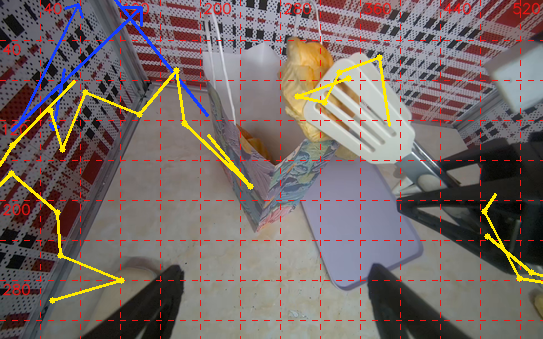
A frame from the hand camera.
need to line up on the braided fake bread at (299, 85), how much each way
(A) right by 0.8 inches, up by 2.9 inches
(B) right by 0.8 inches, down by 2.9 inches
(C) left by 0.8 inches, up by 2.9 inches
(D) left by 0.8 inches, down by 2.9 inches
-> A
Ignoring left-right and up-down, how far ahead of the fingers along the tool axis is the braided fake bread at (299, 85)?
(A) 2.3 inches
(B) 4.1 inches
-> B
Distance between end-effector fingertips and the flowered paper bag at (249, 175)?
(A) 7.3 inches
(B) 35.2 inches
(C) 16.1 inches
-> A
